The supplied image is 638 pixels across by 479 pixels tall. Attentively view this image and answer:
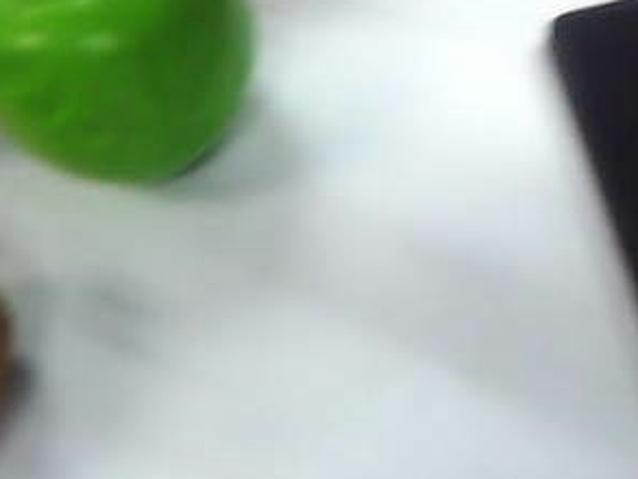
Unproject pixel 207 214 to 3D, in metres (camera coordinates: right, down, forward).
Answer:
(-0.034, -0.008, 0.309)

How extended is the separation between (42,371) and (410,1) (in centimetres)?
16.9

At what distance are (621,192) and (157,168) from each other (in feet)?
0.441

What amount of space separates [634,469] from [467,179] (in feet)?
0.331

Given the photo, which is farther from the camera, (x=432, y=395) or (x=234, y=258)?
(x=234, y=258)

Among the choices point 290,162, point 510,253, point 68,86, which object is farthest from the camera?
point 290,162

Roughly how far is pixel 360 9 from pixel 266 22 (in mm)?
32

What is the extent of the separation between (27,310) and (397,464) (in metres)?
0.120

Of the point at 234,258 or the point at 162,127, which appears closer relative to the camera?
the point at 162,127

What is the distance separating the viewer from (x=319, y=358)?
11.01 inches

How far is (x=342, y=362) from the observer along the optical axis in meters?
0.278

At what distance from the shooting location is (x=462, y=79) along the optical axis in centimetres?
32.0

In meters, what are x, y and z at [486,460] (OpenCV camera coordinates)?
(0.044, 0.059, 0.258)

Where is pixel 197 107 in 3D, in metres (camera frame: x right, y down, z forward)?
(-0.034, -0.037, 0.282)

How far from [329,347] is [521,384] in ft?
0.181

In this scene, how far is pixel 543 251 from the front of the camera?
28.5cm

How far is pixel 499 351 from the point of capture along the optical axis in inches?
10.71

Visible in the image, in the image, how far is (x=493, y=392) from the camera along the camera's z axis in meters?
0.266

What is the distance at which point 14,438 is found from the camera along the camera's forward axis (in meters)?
0.282

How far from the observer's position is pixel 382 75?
0.326 metres

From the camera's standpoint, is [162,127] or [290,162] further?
[290,162]

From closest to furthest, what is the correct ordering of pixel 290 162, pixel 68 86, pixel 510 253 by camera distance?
pixel 68 86 → pixel 510 253 → pixel 290 162

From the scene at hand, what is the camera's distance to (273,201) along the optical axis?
308 millimetres
